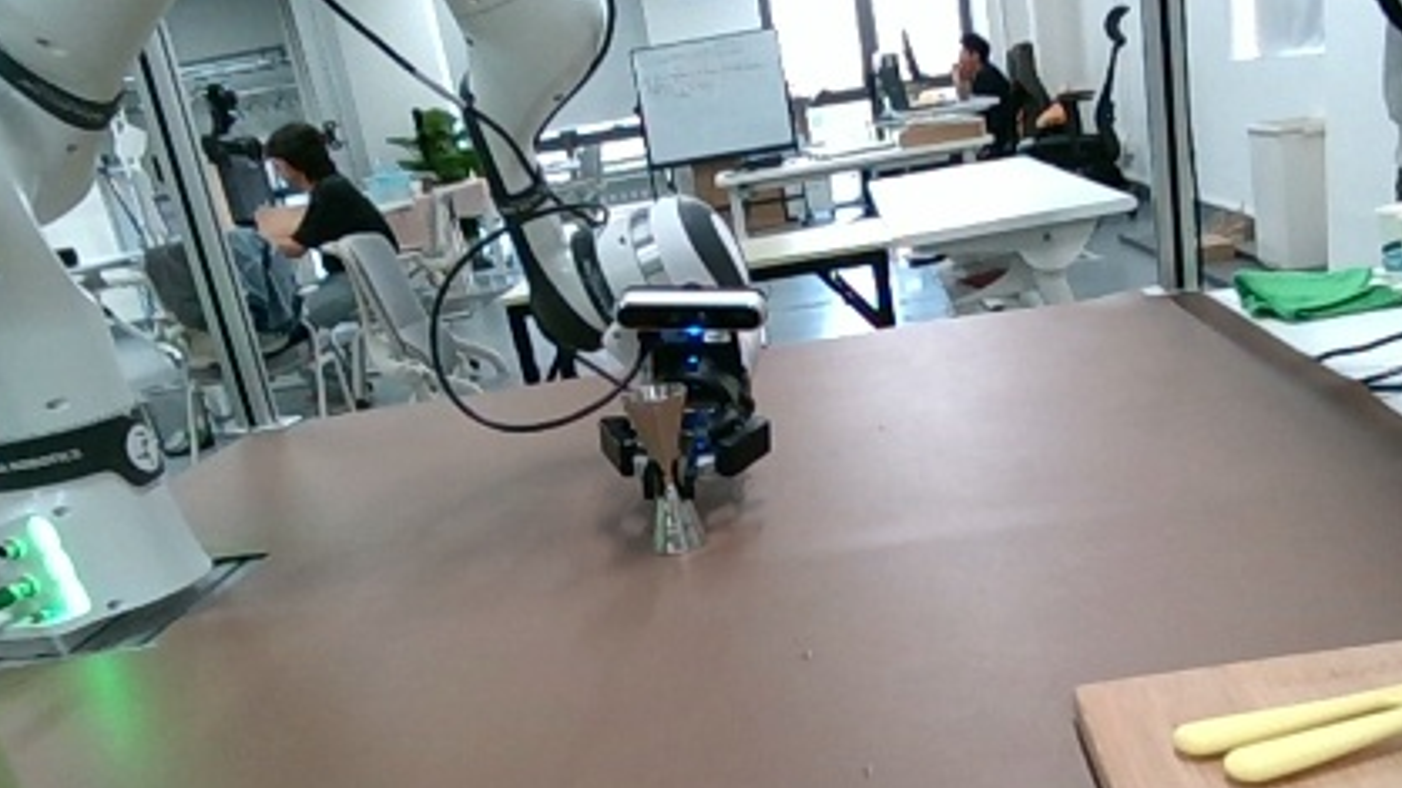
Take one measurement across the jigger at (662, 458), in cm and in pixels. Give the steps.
Actual size: about 12.6 cm
Endpoints: (653, 382), (675, 555)
Size in the image = sqrt((675 - 653)^2 + (555 - 382)^2) = 174 px
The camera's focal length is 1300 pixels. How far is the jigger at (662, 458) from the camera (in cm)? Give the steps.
Distance = focal length * actual size / size in the image = 1300 * 12.6 / 174 = 94.1 cm
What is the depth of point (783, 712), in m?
0.67
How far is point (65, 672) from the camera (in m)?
0.90
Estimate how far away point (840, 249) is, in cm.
258.7
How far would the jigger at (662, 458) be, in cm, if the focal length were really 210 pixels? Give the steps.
Distance = focal length * actual size / size in the image = 210 * 12.6 / 174 = 15.2 cm
